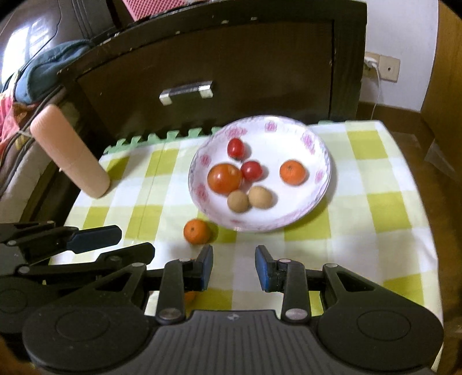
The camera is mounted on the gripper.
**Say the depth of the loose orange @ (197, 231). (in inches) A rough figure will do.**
10

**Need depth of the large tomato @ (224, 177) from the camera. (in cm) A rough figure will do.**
26

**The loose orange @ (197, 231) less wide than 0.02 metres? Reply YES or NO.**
NO

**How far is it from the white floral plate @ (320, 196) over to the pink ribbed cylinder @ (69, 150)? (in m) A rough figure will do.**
0.36

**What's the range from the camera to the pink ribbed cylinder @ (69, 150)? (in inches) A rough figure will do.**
10

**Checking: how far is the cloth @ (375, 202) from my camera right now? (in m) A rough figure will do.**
0.23

